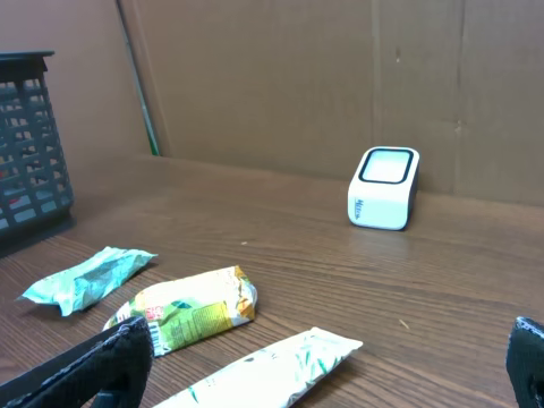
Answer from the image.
> False or true: from the camera, it is false that the white barcode scanner at <382, 188> is left of the teal packet at <77, 287>?
true
> Would a hand coming straight in from the left edge of the frame pass the white barcode scanner at <382, 188>'s horizontal position before reaching the teal packet at <77, 287>'s?
no
> If a scanner read this picture from top to bottom, which of the teal packet at <77, 287> or the white barcode scanner at <382, 188> would get scanned first?
the white barcode scanner
